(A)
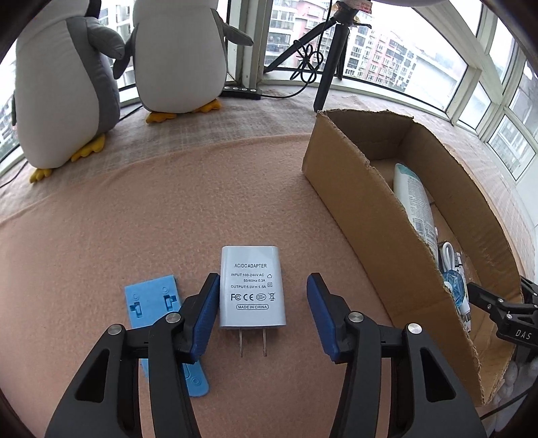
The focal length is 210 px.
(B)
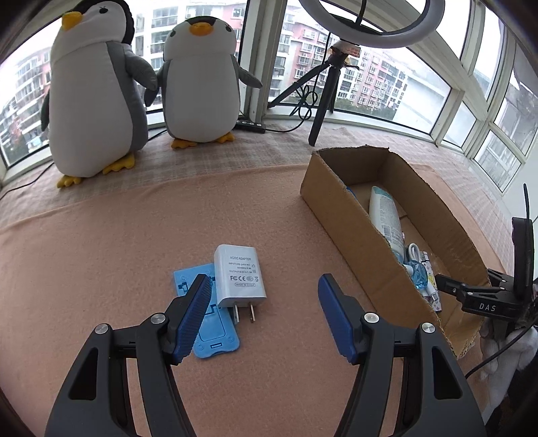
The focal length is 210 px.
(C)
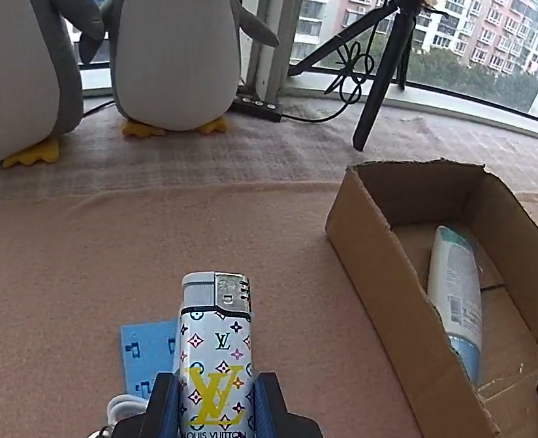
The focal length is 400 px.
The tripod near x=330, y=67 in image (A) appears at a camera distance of 0.225 meters.
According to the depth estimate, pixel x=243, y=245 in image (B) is 0.195 meters from the camera.
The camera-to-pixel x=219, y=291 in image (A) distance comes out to 0.104 meters.
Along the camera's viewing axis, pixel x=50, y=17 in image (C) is 0.269 meters out.
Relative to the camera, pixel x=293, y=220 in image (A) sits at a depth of 0.155 meters.
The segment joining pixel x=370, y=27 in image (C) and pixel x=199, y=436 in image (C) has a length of 0.428 meters.
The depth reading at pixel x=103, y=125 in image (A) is 0.176 meters.
